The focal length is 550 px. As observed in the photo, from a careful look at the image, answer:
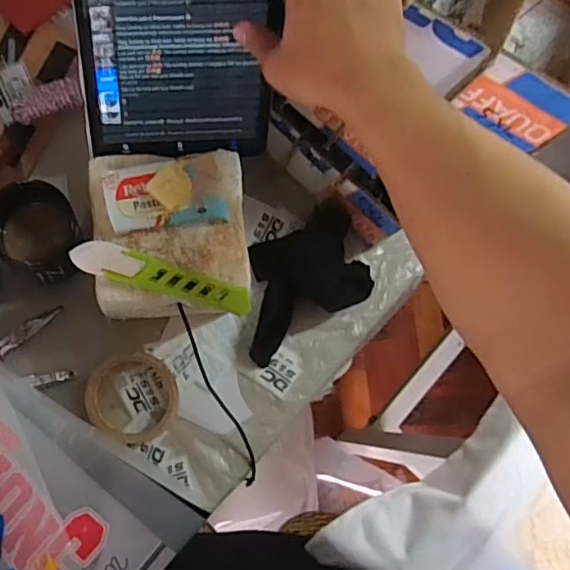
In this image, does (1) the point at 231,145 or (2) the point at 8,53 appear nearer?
(1) the point at 231,145

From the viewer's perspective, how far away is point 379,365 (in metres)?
1.367

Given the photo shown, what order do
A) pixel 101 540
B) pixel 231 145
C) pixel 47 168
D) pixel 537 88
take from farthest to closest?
pixel 47 168, pixel 231 145, pixel 537 88, pixel 101 540

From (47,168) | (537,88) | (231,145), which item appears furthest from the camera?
(47,168)

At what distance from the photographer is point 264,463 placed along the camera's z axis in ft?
2.950

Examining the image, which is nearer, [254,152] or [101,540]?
[101,540]

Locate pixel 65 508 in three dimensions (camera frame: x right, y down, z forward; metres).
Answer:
(-0.184, 0.188, 0.421)

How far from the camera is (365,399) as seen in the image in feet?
4.516

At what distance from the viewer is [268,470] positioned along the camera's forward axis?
0.902 m

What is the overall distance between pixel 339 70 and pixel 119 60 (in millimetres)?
188

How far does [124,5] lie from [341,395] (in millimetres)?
1103

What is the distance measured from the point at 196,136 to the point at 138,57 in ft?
0.282

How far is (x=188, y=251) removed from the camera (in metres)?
0.489

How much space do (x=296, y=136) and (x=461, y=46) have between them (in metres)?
0.174

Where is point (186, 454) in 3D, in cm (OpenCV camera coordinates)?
(-10.6, 17.8, 55.0)

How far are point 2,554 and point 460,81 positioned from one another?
52.8 centimetres

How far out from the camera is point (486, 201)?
1.043 feet

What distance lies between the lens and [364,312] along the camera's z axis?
0.632m

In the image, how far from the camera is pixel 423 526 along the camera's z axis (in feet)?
1.597

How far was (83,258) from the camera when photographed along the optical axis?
449mm

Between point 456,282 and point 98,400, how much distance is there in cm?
37.9

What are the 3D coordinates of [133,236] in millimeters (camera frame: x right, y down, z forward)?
(-139, -42, 480)

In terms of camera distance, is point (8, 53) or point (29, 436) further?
point (8, 53)
